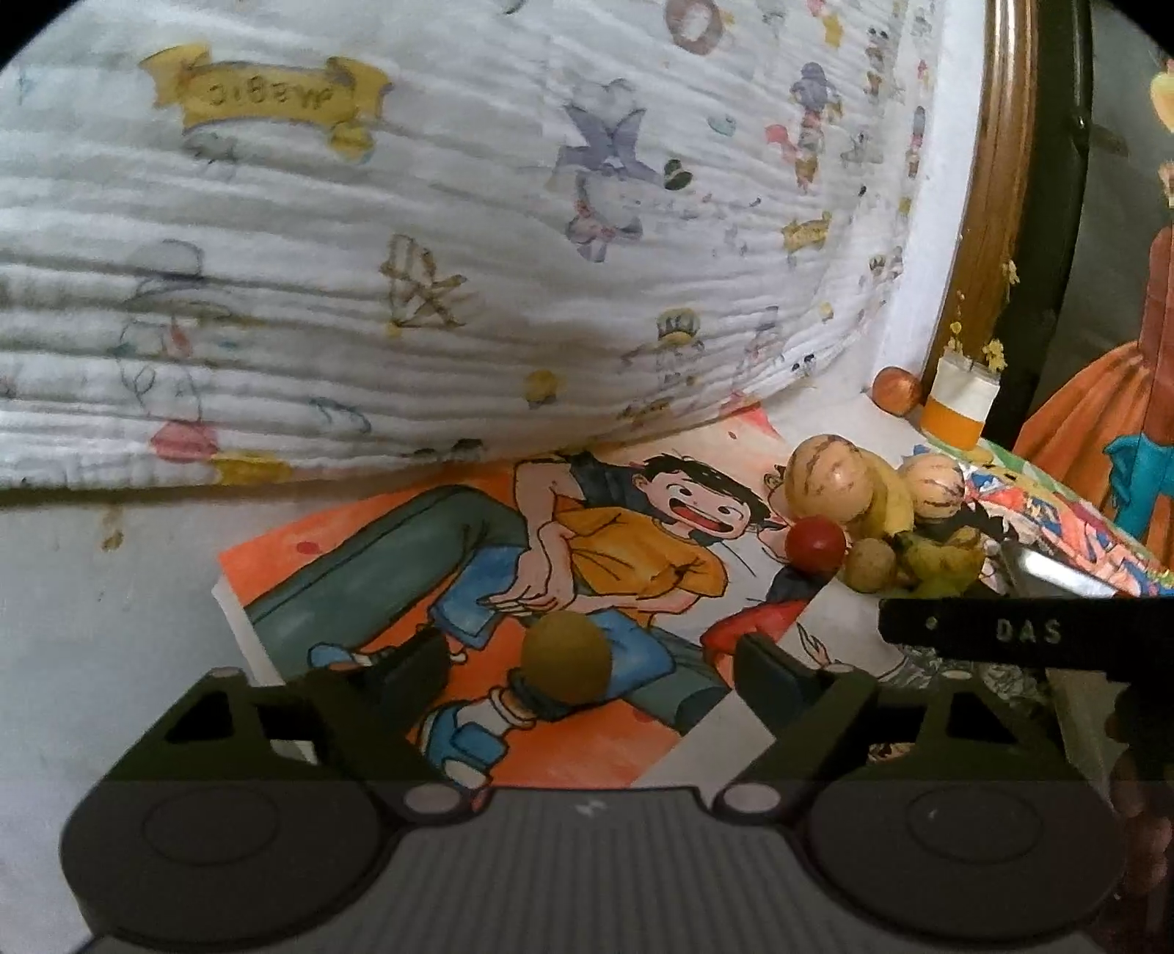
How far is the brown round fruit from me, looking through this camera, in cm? 14.9 cm
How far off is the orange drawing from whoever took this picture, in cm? 17.9 cm
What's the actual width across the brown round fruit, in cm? 2.7 cm
